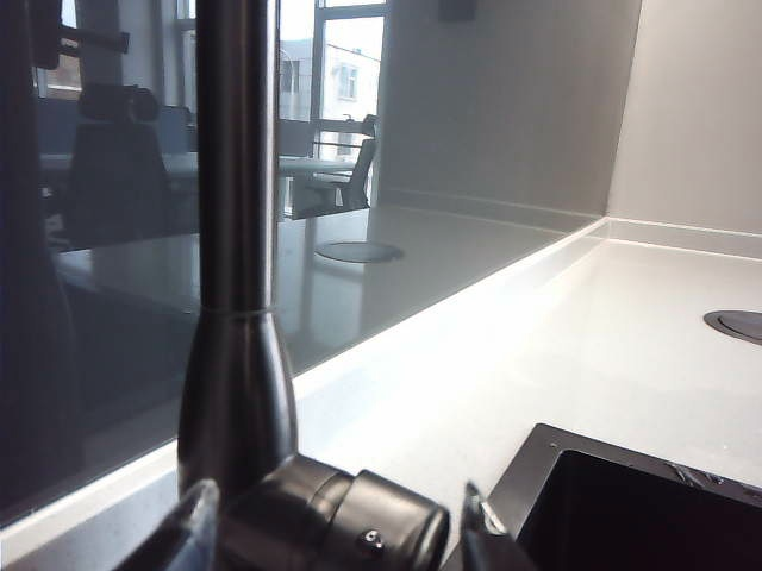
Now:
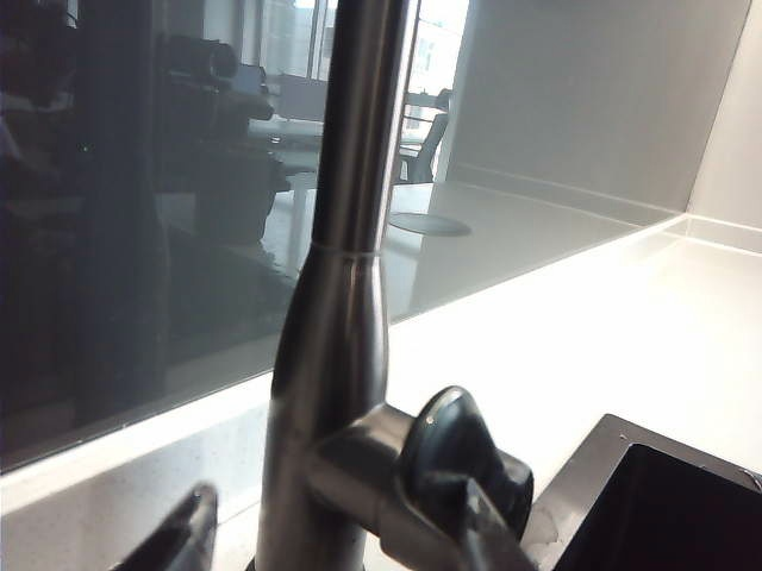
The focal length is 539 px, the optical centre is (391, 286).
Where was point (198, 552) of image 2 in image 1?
on the gripper
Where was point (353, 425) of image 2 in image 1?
[264, 480]
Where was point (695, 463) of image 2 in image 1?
[623, 461]
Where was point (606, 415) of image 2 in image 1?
[538, 425]
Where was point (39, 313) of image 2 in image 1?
out of view
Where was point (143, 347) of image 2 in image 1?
[47, 425]
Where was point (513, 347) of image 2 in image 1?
[449, 367]
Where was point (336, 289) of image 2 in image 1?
[231, 349]
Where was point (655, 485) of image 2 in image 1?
[590, 488]
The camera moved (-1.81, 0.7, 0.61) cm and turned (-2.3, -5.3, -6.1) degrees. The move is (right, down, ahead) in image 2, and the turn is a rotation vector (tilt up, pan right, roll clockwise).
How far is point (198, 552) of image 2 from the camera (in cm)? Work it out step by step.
In image 1: it moves with the camera, so can't triangulate
Estimated depth ≈ 8.6 cm
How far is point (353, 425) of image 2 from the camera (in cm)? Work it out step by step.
In image 1: (264, 480)
Lens distortion: small
Without the rotation = (264, 480) rotated by (2.3, 5.3, 6.1) degrees = (299, 441)
Parallax in x = 299 - 353 = -54 px
Pixels from centre = 299 - 391 = -92 px
Depth = (focal length · move right - pixels from centre · move ahead) / parallax = (539 · (-1.81) - (-92) · 0.61) / (-54) = (-975.59 - (-56.12)) / (-54) = -919.47 / (-54) = 17.0 cm
